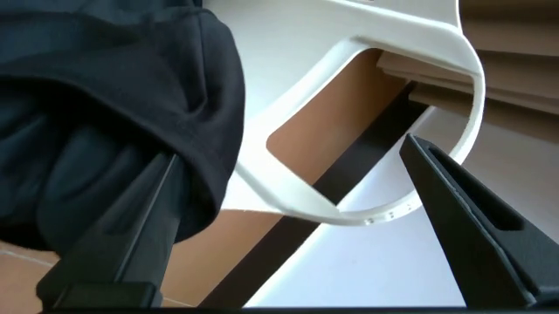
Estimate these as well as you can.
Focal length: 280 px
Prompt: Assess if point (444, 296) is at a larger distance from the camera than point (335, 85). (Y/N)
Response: N

